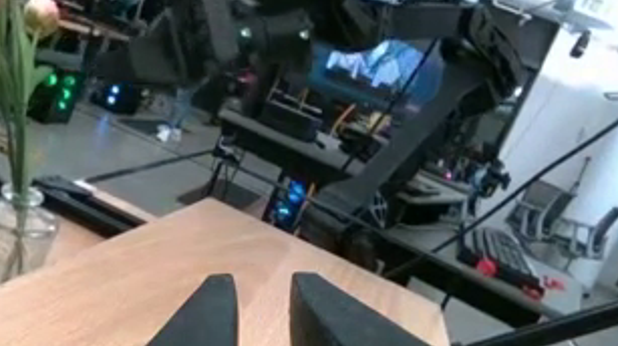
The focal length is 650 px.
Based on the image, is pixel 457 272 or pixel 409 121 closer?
pixel 409 121

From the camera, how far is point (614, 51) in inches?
171.22

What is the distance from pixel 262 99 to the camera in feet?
4.608

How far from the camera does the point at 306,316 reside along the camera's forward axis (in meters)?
0.093

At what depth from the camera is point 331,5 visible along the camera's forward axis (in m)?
0.600

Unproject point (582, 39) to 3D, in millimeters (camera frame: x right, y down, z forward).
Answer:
(1636, -816, 4303)

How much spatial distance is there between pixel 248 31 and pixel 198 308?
1.670 ft

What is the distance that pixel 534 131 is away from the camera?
14.484 feet

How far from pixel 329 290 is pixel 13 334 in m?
0.161

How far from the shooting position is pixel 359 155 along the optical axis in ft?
4.695

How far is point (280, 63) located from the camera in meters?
0.623

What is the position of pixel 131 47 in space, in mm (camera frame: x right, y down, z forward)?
(-146, -104, 521)

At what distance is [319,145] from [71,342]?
1193 millimetres

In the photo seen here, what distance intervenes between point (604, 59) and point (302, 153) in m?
3.629

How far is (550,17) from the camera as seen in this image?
4370 mm

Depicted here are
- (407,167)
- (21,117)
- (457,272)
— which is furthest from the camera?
(457,272)

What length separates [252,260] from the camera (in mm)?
398

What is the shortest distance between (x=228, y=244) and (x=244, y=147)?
97.1 cm

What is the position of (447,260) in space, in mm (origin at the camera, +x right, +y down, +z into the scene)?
(236, 154, 1199)

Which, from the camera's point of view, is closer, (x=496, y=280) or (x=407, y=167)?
(x=407, y=167)

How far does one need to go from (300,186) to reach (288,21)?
0.751m

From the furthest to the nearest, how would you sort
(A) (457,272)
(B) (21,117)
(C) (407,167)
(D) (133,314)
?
1. (A) (457,272)
2. (C) (407,167)
3. (B) (21,117)
4. (D) (133,314)
